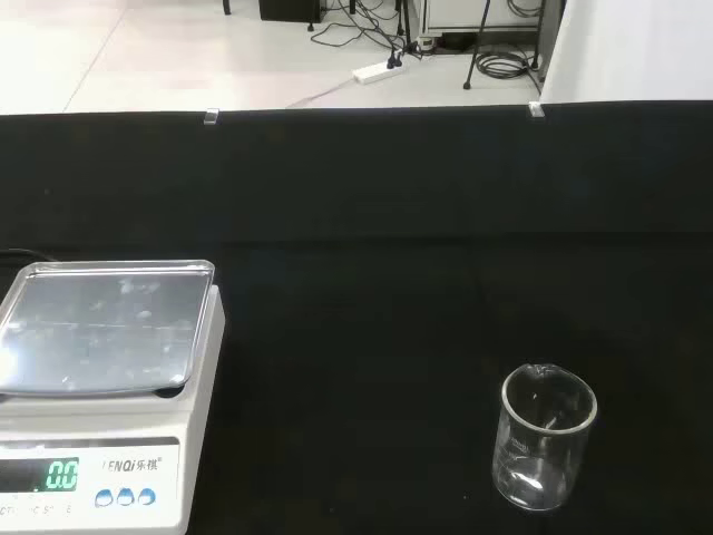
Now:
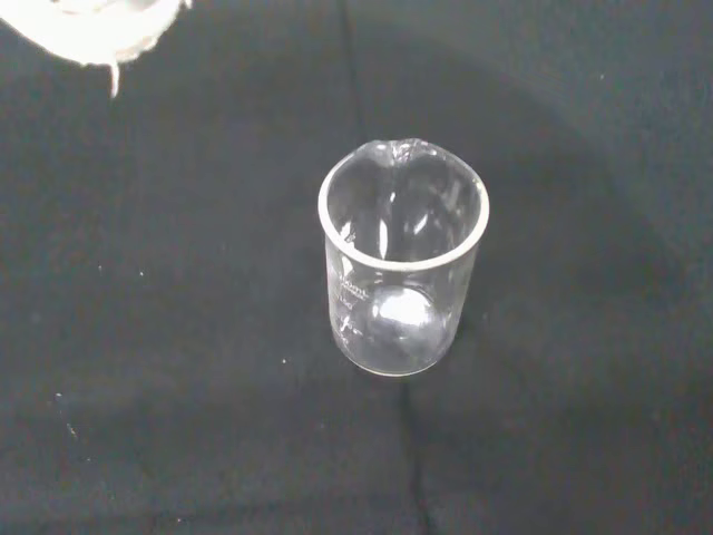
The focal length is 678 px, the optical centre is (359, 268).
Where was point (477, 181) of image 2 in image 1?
[589, 390]
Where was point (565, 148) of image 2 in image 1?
[635, 374]
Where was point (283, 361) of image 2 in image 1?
[464, 497]
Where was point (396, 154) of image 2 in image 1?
[539, 371]
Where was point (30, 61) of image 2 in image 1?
[290, 301]
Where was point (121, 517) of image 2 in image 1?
out of view
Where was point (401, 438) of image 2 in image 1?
out of view
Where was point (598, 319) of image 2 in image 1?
[665, 485]
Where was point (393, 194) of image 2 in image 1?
[537, 394]
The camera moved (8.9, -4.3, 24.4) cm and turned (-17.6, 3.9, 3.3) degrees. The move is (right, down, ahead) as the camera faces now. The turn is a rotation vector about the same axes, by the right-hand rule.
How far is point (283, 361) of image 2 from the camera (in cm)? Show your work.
Match in image 1: (464, 497)
Lens distortion: small
Without the rotation = (464, 497) rotated by (17.6, -3.9, -3.3) degrees = (419, 275)
Parallax in x = 419 − 283 = 136 px
Pixels from centre = 419 − 359 = 60 px
Depth = (focal length × move right − pixels from centre × move ahead) / parallax = (678 × 8.9 − 60 × 24.4) / 136 = (6034.2 − 1464) / 136 = 4570.2 / 136 = 33.6 cm
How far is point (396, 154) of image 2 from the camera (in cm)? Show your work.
Match in image 1: (539, 371)
Lens distortion: small
Without the rotation = (539, 371) rotated by (17.6, -3.9, -3.3) degrees = (490, 152)
Parallax in x = 490 − 396 = 94 px
Pixels from centre = 490 − 359 = 131 px
Depth = (focal length × move right − pixels from centre × move ahead) / parallax = (678 × 8.9 − 131 × 24.4) / 94 = (6034.2 − 3196.4) / 94 = 2837.8 / 94 = 30.2 cm
